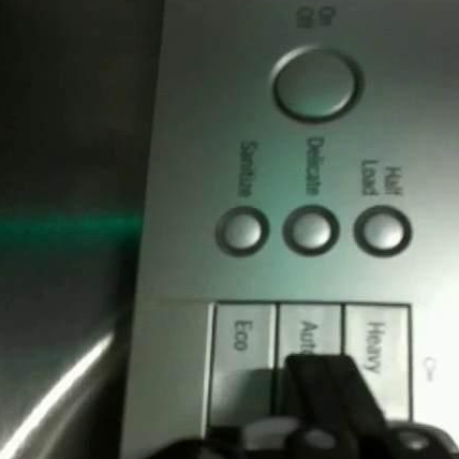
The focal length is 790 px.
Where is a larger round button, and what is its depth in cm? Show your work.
Position in the image: (313, 82)
Edges: (275, 85), (357, 85)
Apparent size = 357 - 275 = 82 px
Actual size: about 2.1 cm
Depth = focal length * actual size / apparent size = 790 * 2.1 / 82 = 20.2 cm
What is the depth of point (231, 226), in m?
0.195
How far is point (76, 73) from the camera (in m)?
0.225
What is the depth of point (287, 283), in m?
0.188
